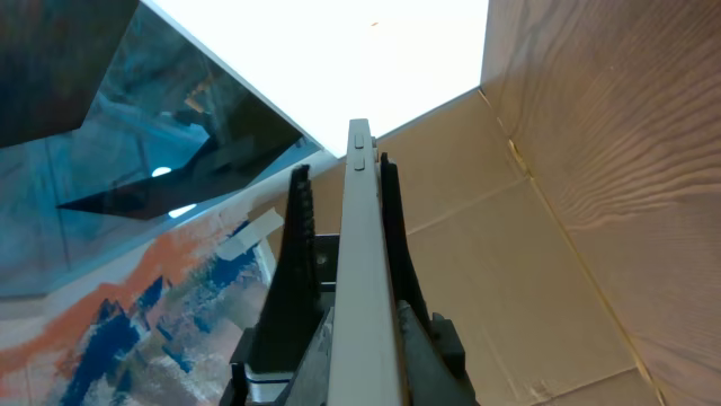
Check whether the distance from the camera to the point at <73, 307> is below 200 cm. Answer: Yes
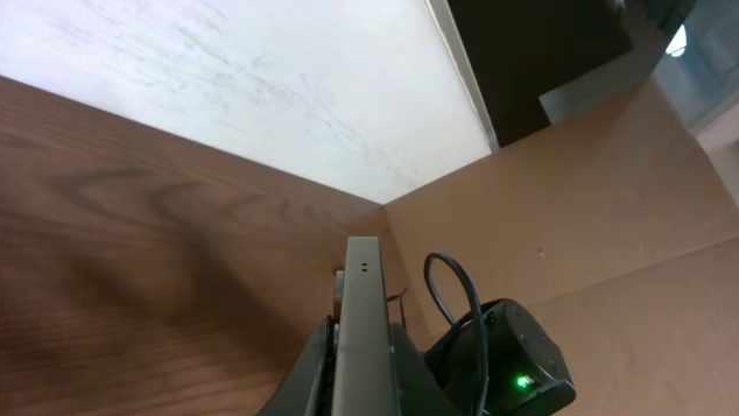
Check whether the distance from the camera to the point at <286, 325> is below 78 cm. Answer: Yes
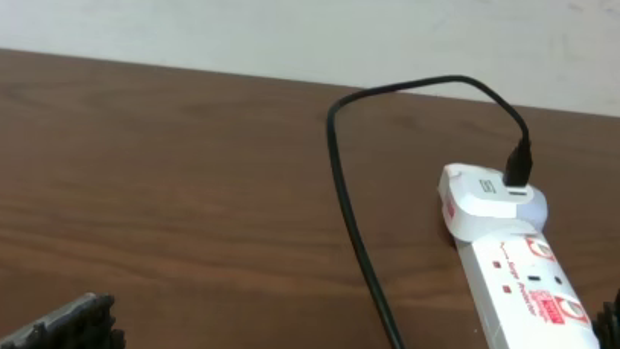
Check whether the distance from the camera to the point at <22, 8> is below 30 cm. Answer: No
